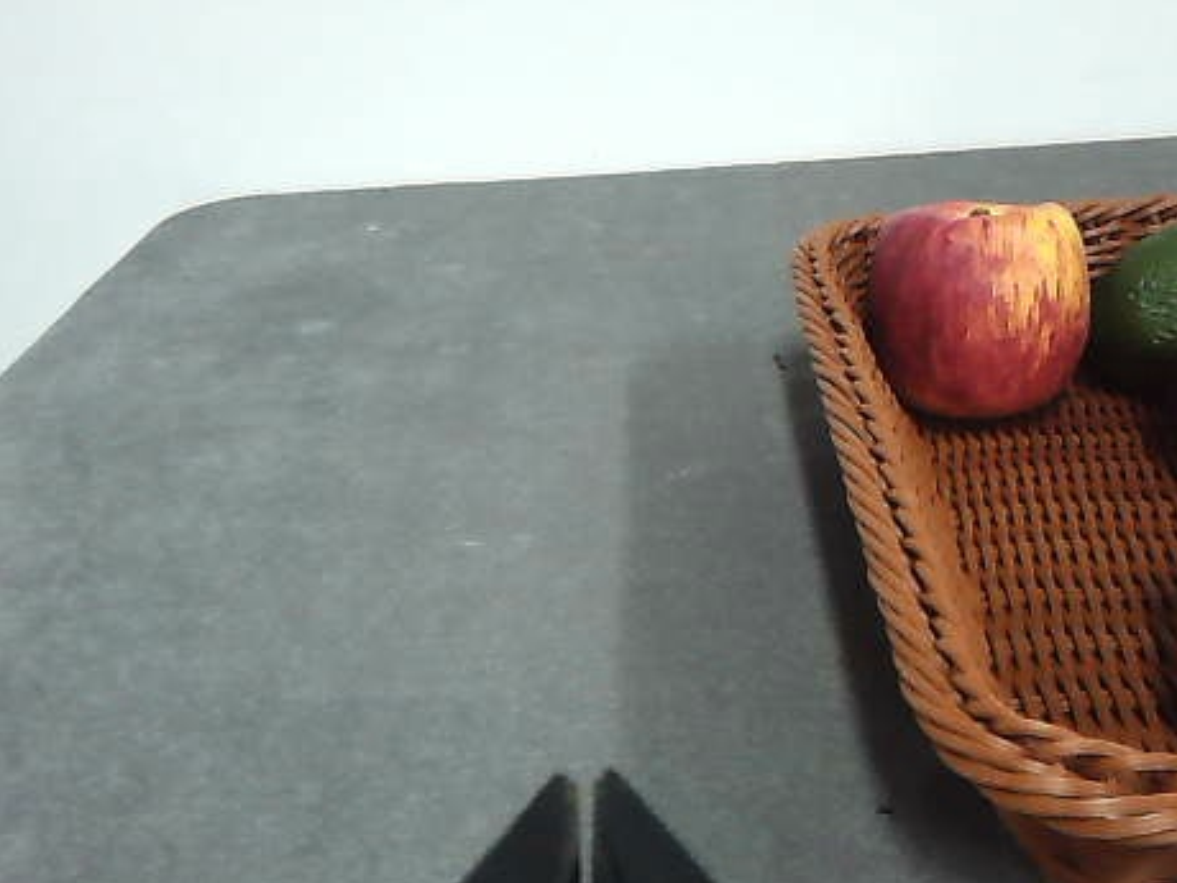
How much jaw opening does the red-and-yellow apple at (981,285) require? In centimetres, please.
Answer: 6.6 cm
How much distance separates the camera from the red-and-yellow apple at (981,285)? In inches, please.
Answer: 14.1 in
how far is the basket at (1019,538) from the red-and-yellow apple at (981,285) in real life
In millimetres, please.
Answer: 80 mm
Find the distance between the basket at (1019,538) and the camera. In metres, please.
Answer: 0.338 m
